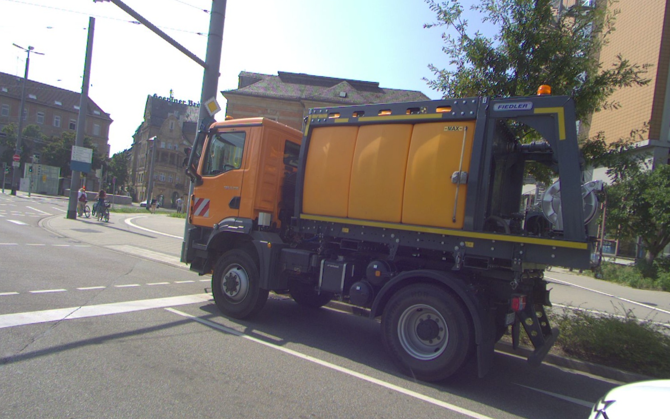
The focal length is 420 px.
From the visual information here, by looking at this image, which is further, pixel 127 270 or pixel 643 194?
pixel 643 194

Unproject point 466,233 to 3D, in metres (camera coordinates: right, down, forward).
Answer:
(1.39, 0.24, 4.48)

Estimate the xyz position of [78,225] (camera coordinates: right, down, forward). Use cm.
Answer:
(-1194, 71, 1941)

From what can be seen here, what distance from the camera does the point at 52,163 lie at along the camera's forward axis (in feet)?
235

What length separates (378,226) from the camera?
199 inches

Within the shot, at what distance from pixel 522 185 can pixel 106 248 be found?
40.0 feet

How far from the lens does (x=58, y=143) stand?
70744mm

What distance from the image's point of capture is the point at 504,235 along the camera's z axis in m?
4.30

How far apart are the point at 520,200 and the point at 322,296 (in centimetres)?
375

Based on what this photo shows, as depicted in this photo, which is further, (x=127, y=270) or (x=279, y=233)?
(x=127, y=270)

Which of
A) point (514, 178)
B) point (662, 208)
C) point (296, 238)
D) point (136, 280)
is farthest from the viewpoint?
point (662, 208)

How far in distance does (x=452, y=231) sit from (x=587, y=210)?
1.31 meters

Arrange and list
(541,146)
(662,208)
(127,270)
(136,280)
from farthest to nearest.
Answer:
1. (662,208)
2. (127,270)
3. (136,280)
4. (541,146)

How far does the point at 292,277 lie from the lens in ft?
21.0

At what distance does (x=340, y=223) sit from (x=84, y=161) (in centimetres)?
2207

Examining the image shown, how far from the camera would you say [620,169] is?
253 inches

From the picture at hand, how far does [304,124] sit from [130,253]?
30.5ft

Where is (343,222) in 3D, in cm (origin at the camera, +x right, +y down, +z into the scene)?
(10, 16, 533)

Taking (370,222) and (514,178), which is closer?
(370,222)

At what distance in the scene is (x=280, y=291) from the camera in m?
6.51

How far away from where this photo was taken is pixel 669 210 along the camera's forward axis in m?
20.1

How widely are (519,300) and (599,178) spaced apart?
1413mm

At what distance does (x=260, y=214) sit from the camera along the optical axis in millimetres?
6247
